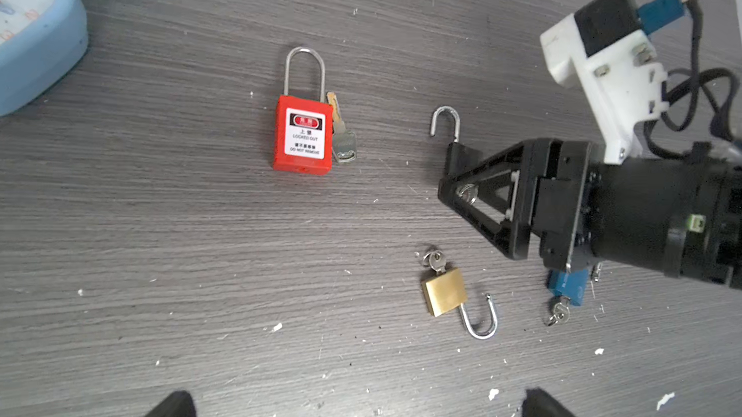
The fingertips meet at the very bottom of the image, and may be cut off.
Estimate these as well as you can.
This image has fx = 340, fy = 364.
Teleop check — nudging the hand 10 cm forward, would it still be short of the silver key at (x=343, y=143)? Reply YES or NO.
=> YES
Operator question: how far should I jog the arm left/right and up/down to center on the silver key at (x=343, y=143)? (Unit: cm) No need to be exact.
=> left: 1 cm and up: 2 cm
